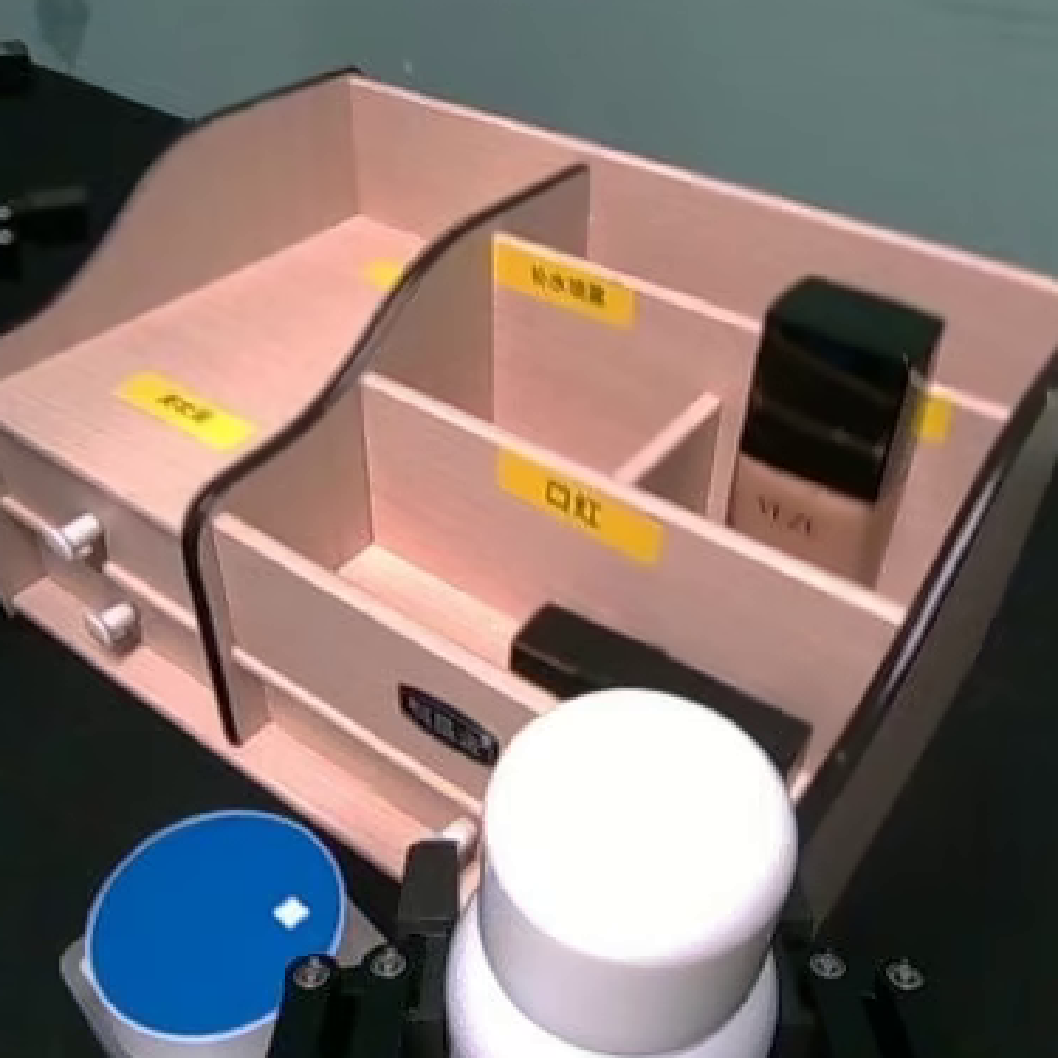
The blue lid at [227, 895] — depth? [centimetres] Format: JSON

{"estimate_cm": 23.9}

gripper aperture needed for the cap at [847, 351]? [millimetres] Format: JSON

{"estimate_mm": 36}

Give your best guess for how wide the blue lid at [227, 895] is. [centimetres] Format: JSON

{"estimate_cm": 5.4}

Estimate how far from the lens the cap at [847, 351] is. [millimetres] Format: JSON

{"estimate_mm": 247}

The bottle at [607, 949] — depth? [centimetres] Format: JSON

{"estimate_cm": 10.8}

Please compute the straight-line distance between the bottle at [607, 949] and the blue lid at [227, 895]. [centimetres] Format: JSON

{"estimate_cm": 15.6}

